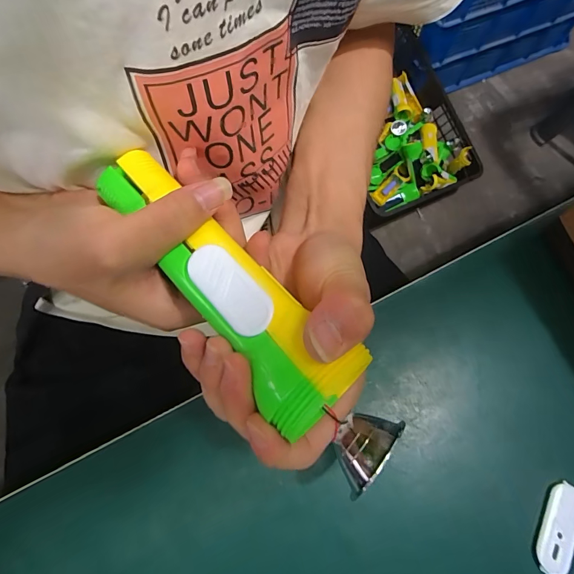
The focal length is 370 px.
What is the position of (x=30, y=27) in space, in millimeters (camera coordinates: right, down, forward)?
(-93, -95, 128)

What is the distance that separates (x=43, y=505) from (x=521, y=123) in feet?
5.36

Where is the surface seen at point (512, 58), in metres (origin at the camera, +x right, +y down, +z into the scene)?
(0.876, -0.890, 1.334)

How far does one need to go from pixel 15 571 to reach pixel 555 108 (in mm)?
1696

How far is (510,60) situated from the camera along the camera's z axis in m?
1.35

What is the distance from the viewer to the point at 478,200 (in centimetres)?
118.2

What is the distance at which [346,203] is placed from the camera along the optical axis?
0.24 m

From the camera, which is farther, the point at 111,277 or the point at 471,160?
the point at 471,160

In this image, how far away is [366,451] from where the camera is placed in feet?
0.61

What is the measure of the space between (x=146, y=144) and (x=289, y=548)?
0.818ft

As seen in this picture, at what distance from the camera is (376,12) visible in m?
0.25

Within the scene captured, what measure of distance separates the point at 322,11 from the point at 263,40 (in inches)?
1.76

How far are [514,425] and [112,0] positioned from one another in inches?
13.40

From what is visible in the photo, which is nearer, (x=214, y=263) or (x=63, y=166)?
(x=214, y=263)

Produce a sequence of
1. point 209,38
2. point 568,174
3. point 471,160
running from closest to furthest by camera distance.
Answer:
point 209,38
point 471,160
point 568,174

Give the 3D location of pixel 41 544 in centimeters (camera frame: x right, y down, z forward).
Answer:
(-13.9, 14.3, 23.5)

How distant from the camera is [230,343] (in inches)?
6.28

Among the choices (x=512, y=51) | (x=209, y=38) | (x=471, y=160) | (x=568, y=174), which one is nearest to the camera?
(x=209, y=38)

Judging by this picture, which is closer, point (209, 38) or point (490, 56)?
point (209, 38)

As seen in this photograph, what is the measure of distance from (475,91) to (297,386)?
1.56 m

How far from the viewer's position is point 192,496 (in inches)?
9.48

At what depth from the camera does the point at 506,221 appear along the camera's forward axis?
115.4cm

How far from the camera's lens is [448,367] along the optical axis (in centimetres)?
31.2
